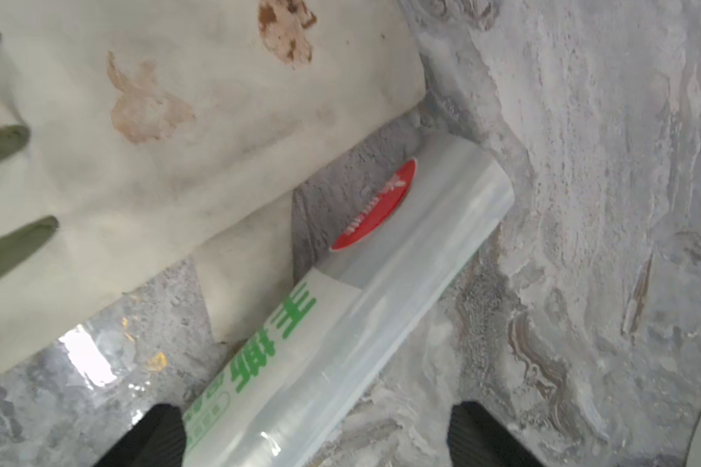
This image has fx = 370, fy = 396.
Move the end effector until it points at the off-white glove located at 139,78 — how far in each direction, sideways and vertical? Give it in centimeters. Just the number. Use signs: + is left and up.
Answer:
7.6, 6.7
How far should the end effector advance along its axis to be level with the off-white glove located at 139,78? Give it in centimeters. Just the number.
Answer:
10.4
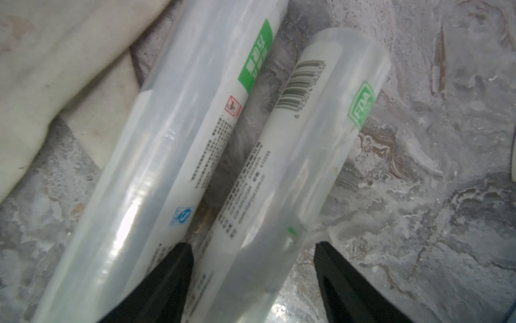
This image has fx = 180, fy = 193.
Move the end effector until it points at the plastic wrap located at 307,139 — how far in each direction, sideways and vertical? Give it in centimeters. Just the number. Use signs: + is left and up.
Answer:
-2.4, 5.6
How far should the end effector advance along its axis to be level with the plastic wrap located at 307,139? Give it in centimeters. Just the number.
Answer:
1.4
